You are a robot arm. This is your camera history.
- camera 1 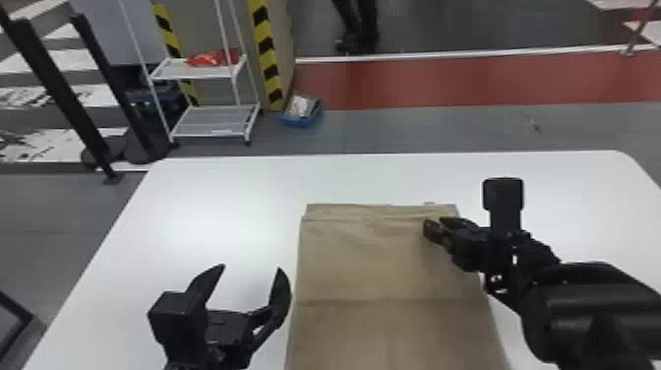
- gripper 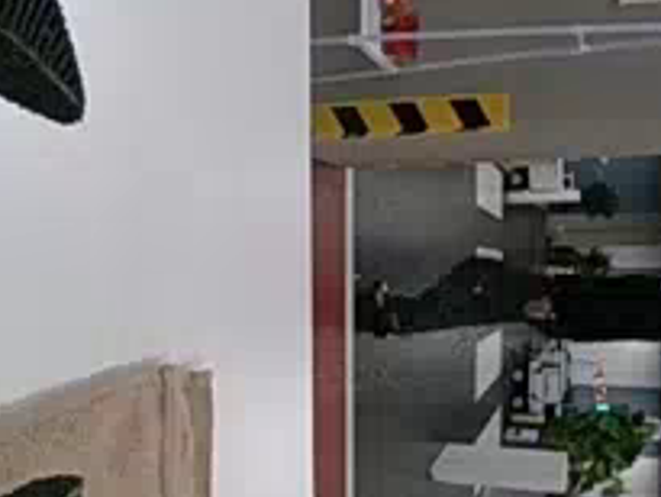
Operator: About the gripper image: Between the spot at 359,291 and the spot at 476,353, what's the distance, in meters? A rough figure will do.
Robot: 3.5
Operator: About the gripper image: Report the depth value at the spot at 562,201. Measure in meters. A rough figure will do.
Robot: 8.3
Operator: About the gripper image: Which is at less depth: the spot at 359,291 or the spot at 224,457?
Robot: spot at 224,457
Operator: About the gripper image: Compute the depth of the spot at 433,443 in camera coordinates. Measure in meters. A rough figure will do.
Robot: 4.8
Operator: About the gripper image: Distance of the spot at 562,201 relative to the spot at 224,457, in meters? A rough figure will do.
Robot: 8.3
